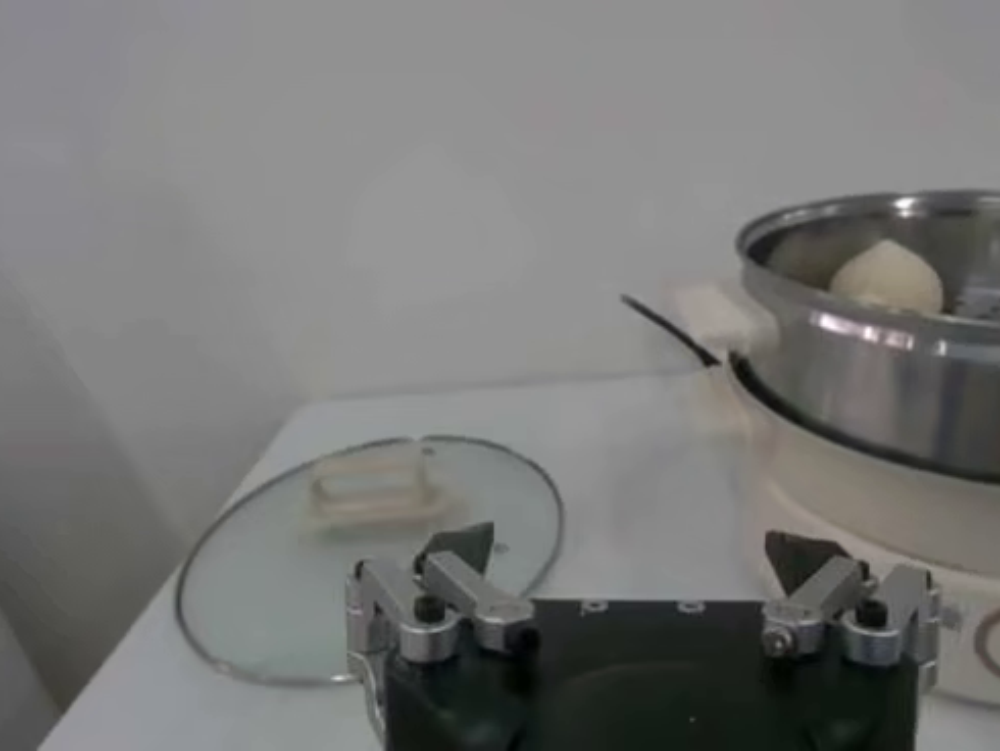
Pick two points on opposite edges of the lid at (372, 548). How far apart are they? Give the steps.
Real span ≈ 27.6 cm
Edge pixels: (187, 642), (538, 466)
Apparent span = √((538 − 187)² + (642 − 466)²) = 393 px
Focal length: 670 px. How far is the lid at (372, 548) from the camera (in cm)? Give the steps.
Depth = focal length × real span / apparent span = 670 × 27.6 / 393 = 47.1 cm
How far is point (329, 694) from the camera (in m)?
0.381
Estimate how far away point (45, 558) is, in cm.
79.9
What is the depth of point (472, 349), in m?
0.716
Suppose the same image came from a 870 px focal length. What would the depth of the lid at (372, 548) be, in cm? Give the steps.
Depth = focal length × real span / apparent span = 870 × 27.6 / 393 = 61.1 cm
